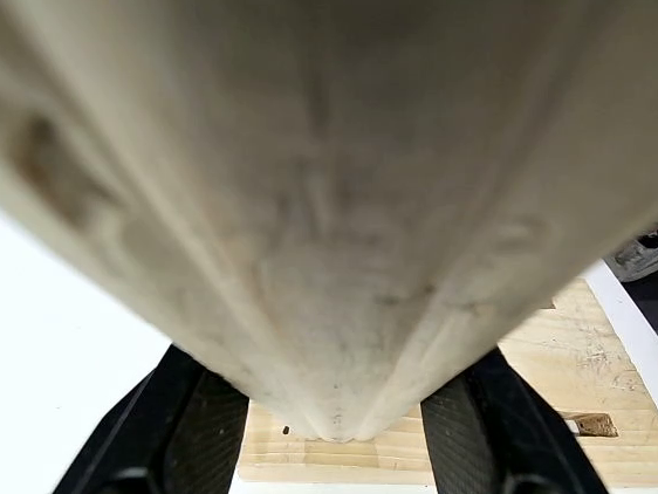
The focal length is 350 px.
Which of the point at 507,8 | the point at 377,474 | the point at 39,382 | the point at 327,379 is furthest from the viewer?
the point at 39,382

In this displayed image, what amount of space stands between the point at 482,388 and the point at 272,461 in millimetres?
140

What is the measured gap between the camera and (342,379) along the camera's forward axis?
64 millimetres

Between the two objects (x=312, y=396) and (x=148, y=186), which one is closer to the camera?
(x=148, y=186)

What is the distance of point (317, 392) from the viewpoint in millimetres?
69

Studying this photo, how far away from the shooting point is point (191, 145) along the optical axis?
0.04 metres

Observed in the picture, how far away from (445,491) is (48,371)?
25.1cm

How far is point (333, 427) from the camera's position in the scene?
0.301 feet

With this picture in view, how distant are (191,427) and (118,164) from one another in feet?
0.15

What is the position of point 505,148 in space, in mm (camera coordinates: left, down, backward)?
(-19, -11, -39)

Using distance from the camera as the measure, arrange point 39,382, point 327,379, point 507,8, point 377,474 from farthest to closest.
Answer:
1. point 39,382
2. point 377,474
3. point 327,379
4. point 507,8

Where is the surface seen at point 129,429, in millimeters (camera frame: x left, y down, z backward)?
(34, 31, -59)

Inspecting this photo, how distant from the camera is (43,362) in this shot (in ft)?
0.74

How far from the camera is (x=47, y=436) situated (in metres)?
0.19

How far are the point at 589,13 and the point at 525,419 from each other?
0.06 meters

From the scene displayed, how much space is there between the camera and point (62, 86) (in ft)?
0.13

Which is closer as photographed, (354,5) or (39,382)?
(354,5)

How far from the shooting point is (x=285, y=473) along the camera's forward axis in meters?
0.16

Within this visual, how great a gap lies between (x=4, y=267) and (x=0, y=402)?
0.12 m

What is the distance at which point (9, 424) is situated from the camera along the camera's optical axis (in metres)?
0.20

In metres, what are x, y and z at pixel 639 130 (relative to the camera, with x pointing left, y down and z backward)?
(-0.032, -0.012, -0.037)

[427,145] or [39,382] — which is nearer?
[427,145]

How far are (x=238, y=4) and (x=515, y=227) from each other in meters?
0.04
